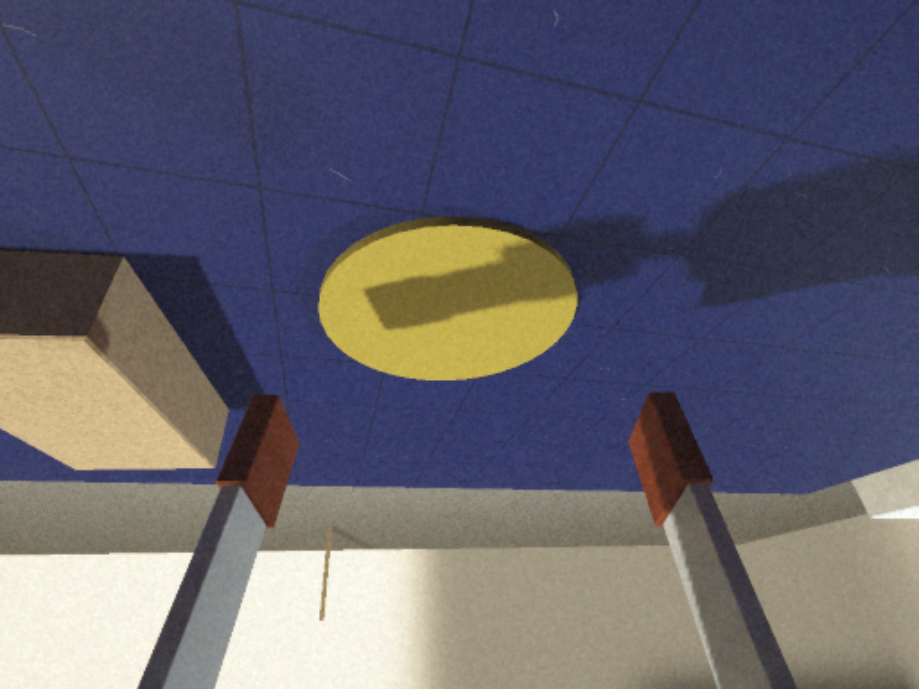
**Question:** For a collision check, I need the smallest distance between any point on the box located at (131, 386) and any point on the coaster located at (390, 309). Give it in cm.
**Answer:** 5.6

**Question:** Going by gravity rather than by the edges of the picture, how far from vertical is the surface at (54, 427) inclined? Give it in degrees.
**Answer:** 90

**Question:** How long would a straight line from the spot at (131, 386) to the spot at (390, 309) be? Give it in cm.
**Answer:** 8.7

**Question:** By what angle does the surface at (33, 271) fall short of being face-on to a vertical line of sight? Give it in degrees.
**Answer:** 90

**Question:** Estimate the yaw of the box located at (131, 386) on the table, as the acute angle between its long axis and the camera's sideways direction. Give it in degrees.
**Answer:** 83

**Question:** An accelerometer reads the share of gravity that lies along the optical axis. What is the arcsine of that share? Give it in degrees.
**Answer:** 32

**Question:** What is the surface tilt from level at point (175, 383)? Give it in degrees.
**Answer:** 90

